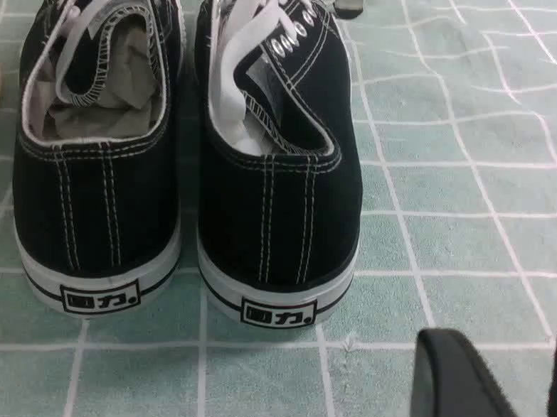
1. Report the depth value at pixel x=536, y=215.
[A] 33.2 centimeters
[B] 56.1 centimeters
[A] 33.2 centimeters
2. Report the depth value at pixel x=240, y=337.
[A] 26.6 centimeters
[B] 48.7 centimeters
[A] 26.6 centimeters
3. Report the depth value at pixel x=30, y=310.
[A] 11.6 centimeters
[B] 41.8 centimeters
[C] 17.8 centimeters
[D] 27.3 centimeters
[D] 27.3 centimeters
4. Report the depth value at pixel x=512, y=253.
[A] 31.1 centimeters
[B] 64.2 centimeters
[A] 31.1 centimeters
